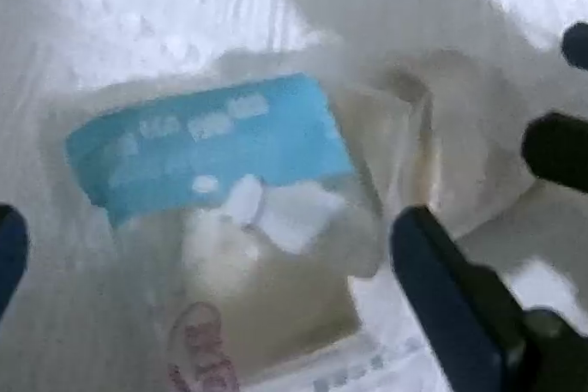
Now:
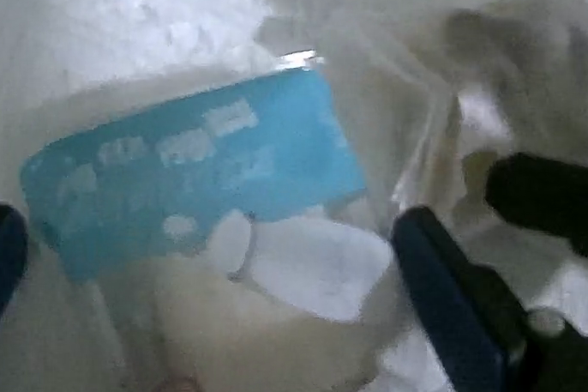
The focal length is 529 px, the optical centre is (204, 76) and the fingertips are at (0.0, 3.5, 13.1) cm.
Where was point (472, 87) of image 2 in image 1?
[443, 104]
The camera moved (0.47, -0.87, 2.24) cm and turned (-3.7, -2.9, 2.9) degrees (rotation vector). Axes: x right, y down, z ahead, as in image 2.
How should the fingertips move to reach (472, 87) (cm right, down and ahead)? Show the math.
Same point in image 1: (443, 104)
Lens distortion: large, but it mostly cancels out here
With the camera's turn undone = (443, 104) rotated by (3.7, 2.9, -2.9) degrees = (476, 57)
Parallax in y = 57 - 87 = -30 px
Pixels from centre = 57 - 76 = -19 px
Depth = (focal length × move down - pixels from centre × move ahead) / parallax = (529 × (-0.87) - (-19) × 2.24) / (-30) = (-460.23 - (-42.56)) / (-30) = -417.67 / (-30) = 13.9 cm
Right of the camera ≈ 7.7 cm
Down from the camera ≈ 0.3 cm
Offset = (right, down, depth) - fingertips = (7.7, 0.3, 13.9) - (0.0, 3.5, 13.1) = (7.7, -3.2, 0.8) cm
Between the fingers? no
